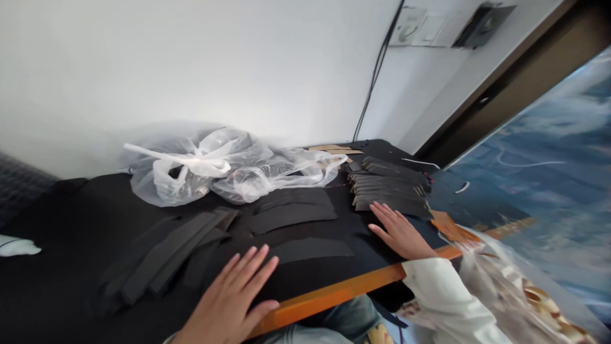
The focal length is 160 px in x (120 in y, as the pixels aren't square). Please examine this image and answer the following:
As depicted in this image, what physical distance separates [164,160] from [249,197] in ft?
0.705

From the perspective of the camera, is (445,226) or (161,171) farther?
(445,226)

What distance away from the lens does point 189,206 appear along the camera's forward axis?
1.360ft

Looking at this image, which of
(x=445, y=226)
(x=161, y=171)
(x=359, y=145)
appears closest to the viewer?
(x=161, y=171)

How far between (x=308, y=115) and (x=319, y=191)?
40.8 cm

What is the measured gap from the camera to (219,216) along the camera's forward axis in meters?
0.336

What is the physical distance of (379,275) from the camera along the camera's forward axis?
1.059ft

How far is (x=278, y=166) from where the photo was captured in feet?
1.346

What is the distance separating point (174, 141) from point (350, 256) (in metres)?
0.522

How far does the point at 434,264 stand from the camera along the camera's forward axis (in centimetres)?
30.8

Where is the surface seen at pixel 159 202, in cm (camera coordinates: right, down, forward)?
(-36.9, 10.2, 35.5)

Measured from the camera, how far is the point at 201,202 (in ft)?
1.411

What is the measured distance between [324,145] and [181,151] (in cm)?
57.3

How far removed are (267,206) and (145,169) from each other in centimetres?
31.8

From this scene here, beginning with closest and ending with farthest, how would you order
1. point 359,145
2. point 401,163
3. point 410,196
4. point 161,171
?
point 161,171 → point 410,196 → point 401,163 → point 359,145

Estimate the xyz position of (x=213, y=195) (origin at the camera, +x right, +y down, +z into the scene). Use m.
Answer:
(-0.279, 0.096, 0.447)

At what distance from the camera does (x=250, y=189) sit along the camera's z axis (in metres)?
0.372

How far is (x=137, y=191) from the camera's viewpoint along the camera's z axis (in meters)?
0.352

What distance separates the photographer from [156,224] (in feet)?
1.141

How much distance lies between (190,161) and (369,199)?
1.566 feet

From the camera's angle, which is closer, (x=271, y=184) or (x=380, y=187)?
(x=271, y=184)

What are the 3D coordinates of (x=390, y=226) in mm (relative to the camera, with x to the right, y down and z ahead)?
(188, 160, 376)
